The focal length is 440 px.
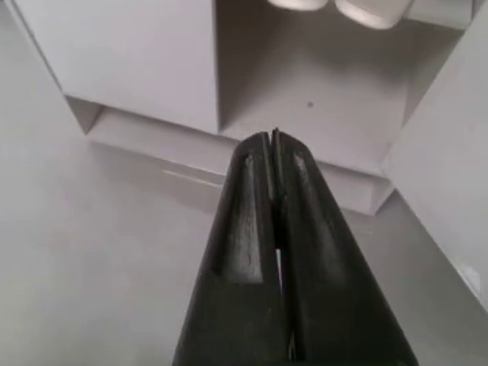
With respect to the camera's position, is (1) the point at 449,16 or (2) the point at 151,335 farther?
(2) the point at 151,335

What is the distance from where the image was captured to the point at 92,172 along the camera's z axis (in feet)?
2.862

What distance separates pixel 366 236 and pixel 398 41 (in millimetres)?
361

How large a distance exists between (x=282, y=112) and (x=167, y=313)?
1.307 feet

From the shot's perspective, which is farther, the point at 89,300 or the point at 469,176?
the point at 89,300

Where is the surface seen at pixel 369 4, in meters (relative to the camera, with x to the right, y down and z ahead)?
(0.140, -0.200, 0.492)

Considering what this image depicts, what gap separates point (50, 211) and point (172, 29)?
484 mm

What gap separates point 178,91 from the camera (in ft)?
2.093

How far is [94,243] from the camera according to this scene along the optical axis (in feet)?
2.682

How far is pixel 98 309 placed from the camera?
2.535 feet

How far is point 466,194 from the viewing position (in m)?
0.545

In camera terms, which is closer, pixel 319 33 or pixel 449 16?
pixel 449 16

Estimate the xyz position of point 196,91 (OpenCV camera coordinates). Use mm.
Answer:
(-68, -131, 626)

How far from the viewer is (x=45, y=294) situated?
30.74 inches

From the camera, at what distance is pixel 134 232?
32.55 inches

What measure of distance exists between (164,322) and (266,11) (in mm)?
588

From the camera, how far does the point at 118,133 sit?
872 millimetres

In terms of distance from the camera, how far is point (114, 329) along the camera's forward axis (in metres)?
0.759

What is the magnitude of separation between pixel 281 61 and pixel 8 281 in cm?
62.2

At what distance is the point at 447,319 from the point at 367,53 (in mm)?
485

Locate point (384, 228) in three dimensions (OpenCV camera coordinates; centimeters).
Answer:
(26.3, 8.4, 84.0)
